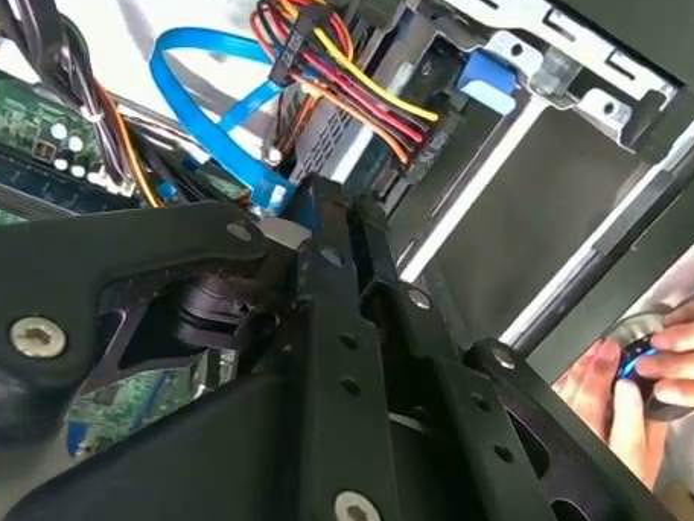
Q: Which has the larger distance to the camera, the spot at pixel 466,380 or the spot at pixel 165,488?
A: the spot at pixel 466,380
Q: Find the depth of the spot at pixel 262,294.
A: 11.3cm
Q: Is the spot at pixel 66,482 nearer to the camera than the spot at pixel 457,5, or the other way round?
A: the spot at pixel 66,482
Q: Give the depth of the spot at pixel 206,212 relative to the camera.
A: 10.8cm
Q: How far is the spot at pixel 5,140 from the spot at pixel 206,212?
A: 25.2cm
Q: Give the 3D distance separating the spot at pixel 262,294 and the spot at pixel 466,380.
A: 4.0cm
Q: Is the spot at pixel 5,140 at less than 60cm from the camera?
A: yes
Q: What is the distance between the spot at pixel 66,482 and the spot at pixel 165,488, measured point to point?
A: 1.0cm
